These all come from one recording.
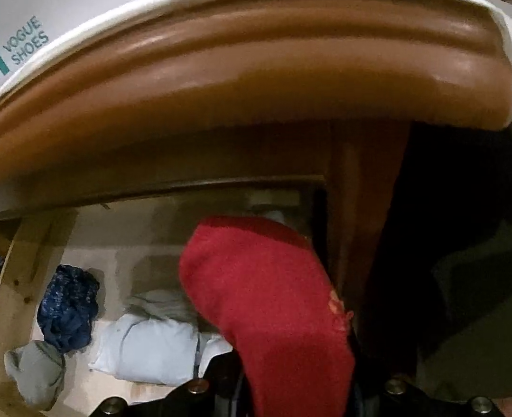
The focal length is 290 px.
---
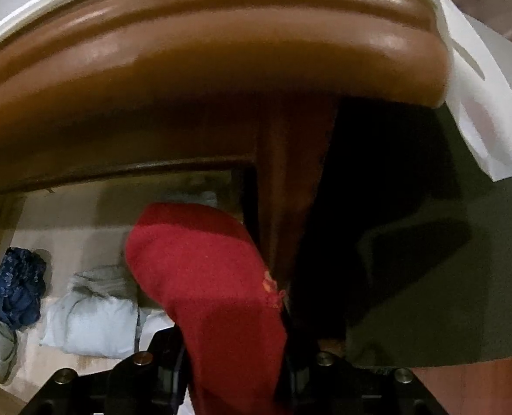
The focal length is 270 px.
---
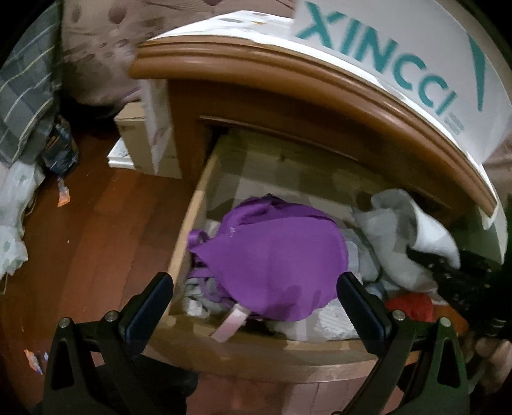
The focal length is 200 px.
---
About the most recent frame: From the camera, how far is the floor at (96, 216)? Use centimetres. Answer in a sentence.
I'd estimate 49.1 centimeters.
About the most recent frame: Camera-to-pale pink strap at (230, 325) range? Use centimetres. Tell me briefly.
Maybe 15.9 centimeters.
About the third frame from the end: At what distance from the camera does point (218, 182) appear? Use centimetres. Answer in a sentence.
Its depth is about 13.5 centimeters.
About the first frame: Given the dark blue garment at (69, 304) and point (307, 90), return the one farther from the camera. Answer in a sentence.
It's the dark blue garment at (69, 304).
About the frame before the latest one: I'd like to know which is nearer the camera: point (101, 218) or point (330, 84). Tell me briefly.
Going with point (330, 84).
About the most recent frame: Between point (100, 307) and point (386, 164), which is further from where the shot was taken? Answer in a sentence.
Point (100, 307) is the more distant one.
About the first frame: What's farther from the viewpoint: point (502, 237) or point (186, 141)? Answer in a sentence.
Point (502, 237) is farther.
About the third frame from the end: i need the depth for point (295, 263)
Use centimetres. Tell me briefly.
9.7 centimeters.
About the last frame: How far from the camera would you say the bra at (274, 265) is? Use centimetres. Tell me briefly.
About 15.9 centimeters.
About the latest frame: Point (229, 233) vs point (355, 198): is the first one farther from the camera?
no
